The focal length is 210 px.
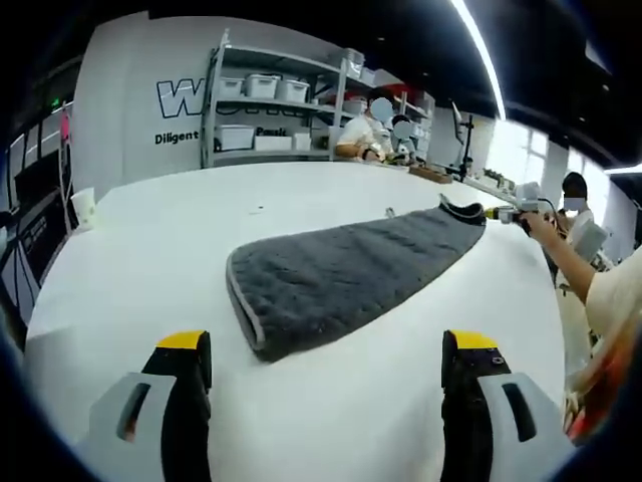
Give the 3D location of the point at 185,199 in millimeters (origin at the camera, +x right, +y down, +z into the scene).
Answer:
(-346, -102, 435)

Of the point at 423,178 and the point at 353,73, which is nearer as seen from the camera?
the point at 423,178

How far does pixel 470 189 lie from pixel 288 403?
6.099 ft

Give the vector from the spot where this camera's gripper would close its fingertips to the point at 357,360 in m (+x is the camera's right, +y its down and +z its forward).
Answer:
(0.028, 0.046, 0.026)

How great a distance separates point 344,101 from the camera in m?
2.708

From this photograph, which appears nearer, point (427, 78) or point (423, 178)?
point (423, 178)

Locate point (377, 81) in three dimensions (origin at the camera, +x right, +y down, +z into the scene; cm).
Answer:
(106.9, -324.6, 336.3)

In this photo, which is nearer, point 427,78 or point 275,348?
point 275,348

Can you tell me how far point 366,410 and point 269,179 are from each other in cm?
67.8

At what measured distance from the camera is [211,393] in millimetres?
104

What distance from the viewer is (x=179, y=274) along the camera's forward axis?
0.208 meters

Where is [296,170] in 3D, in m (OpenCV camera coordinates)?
(-0.124, -0.301, 0.871)

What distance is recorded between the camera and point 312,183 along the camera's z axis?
2.167 ft

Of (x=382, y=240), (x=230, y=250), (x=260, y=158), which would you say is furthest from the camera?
(x=260, y=158)

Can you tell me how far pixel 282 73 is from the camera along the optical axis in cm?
216.3

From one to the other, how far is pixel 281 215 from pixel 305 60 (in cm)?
235.2

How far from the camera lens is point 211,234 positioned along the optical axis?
30.1 cm

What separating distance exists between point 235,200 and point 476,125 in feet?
21.910

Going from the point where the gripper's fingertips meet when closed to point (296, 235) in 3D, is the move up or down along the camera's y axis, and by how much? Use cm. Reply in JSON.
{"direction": "up", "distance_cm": 5.8}

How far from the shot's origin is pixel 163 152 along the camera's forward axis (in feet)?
5.590

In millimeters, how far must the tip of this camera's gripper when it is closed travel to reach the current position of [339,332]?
57

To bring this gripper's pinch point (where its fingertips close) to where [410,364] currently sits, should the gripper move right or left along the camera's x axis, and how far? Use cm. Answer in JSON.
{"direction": "right", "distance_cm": 7.5}

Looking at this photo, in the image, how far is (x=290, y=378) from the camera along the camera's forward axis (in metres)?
0.131

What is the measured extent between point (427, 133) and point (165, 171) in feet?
17.186

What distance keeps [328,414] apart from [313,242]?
0.224 meters

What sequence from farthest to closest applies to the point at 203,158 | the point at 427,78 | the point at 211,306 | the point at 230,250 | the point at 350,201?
1. the point at 427,78
2. the point at 203,158
3. the point at 350,201
4. the point at 230,250
5. the point at 211,306

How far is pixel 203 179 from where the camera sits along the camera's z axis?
630mm
